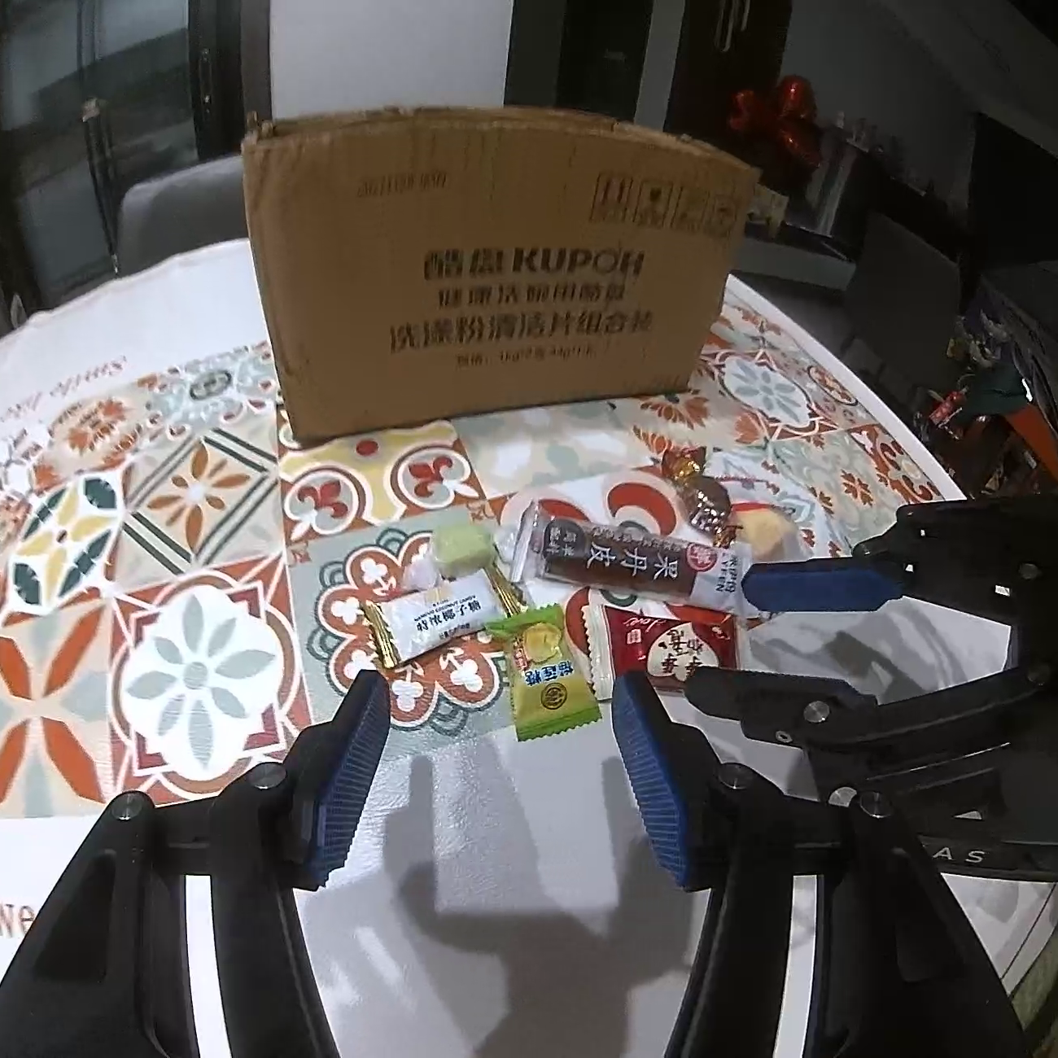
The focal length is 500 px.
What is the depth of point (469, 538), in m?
0.198
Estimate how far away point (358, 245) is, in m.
0.160
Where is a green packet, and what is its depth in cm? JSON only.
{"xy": [553, 699], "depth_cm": 16.6}
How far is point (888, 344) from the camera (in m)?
1.041
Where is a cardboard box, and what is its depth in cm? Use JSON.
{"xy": [445, 262], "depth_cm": 17.8}
